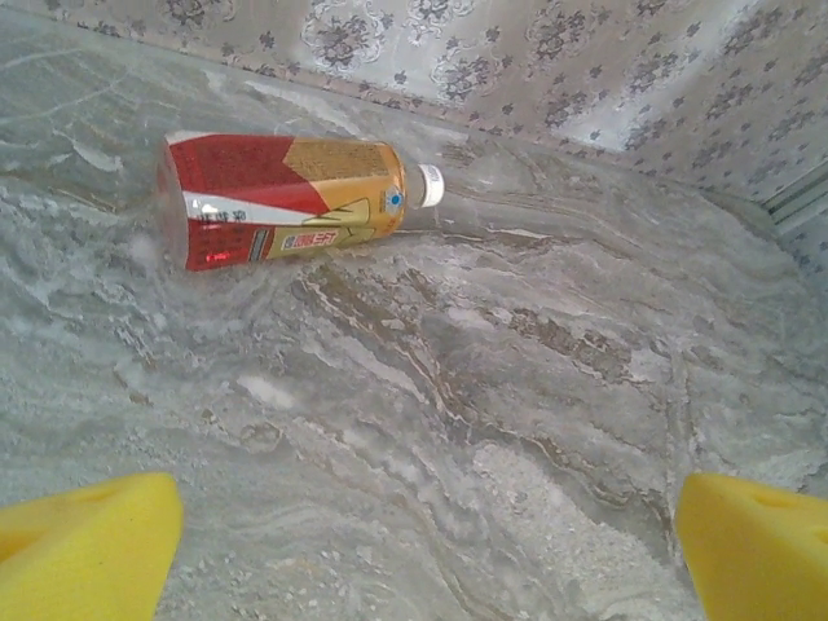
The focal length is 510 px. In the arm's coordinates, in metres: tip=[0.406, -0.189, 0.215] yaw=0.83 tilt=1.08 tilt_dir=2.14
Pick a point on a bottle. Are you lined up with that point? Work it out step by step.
Bottle: pixel (285, 201)
Going straight down, the gripper lands at: (251, 581)
Offset right in the image ~ -0.026 m (as if seen from straight overhead; perspective puts the point's pixel right of the landing spot)
Offset up in the image ~ 0.180 m
Image right, in the arm's axes = (cos(yaw), sin(yaw)) = (cos(0.83), sin(0.83)) = (0.675, 0.738)
Image up, in the arm's axes = (-sin(yaw), cos(yaw)) = (-0.738, 0.675)
Move = offset right * image right + offset up * image up = -0.026 * (0.675, 0.738) + 0.180 * (-0.738, 0.675) = (-0.150, 0.102) m
Target = tip + move = (0.406, -0.189) + (-0.150, 0.102) = (0.256, -0.087) m
Distance to move = sqrt((-0.150)**2 + 0.102**2) = 0.181 m
Lined up (within 0.02 m)? 0.181 >= 0.02, so no
